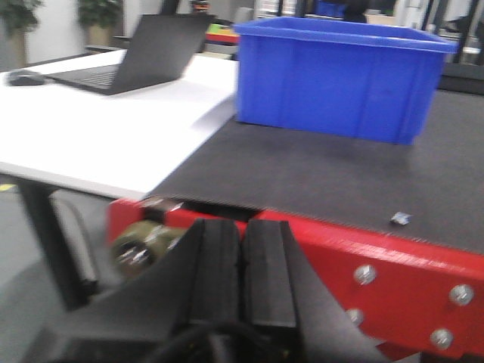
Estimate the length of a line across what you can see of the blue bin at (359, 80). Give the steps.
Real size ~ 32.1 cm
Endpoints: (238, 64), (435, 90)
Size in the image = sqrt((435 - 238)**2 + (90 - 64)**2) = 199 px
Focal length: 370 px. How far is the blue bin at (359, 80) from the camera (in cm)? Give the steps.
Depth = focal length * real size / size in the image = 370 * 32.1 / 199 = 59.7 cm
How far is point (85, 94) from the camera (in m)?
0.854
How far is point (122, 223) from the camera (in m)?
0.413
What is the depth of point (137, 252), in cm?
35.5
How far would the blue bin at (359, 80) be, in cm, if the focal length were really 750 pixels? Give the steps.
Depth = focal length * real size / size in the image = 750 * 32.1 / 199 = 121.0 cm
